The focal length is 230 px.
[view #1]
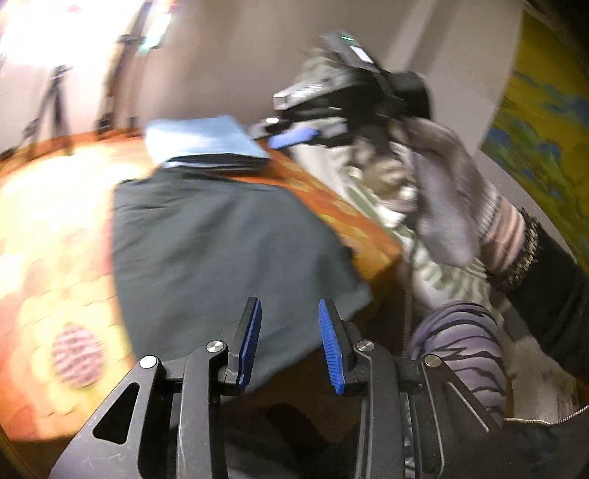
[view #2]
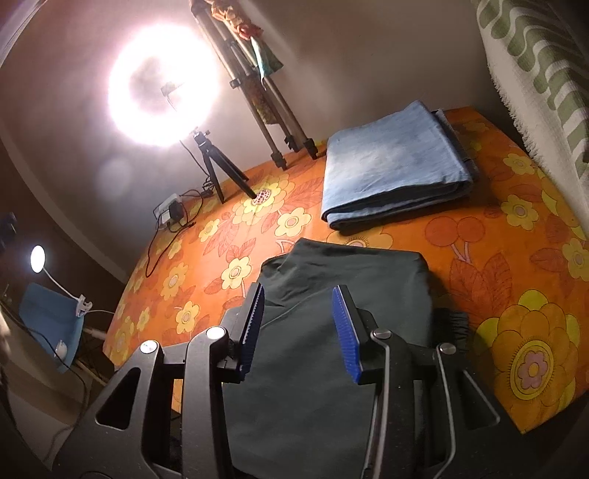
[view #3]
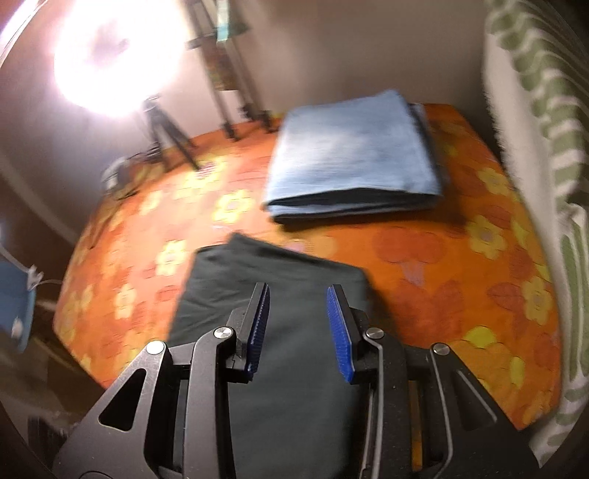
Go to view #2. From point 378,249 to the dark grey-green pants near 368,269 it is 1.1 inches.
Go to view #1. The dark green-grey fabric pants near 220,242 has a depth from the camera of 8.6 inches.
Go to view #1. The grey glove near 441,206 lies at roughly 6.4 inches from the camera.
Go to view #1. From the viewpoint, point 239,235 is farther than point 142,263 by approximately 2.3 inches.
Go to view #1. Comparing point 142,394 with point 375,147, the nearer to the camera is point 142,394.
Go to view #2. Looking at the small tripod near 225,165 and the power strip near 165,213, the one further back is the power strip.
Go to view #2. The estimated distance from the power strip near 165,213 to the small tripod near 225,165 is 15.3 inches.
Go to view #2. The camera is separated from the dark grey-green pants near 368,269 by 9.3 inches.
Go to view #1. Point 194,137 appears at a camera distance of 16.7 inches.
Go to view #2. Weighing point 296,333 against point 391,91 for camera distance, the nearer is point 296,333.
